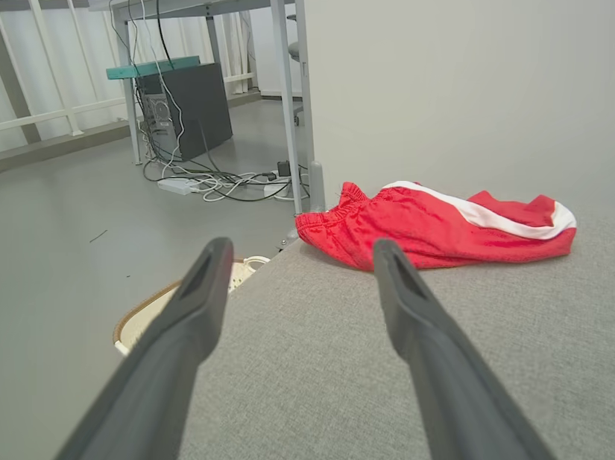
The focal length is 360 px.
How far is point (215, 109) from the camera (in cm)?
206.2
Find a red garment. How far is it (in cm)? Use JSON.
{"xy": [452, 231], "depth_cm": 35.1}
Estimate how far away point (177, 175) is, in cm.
181.6
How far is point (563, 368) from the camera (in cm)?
23.3
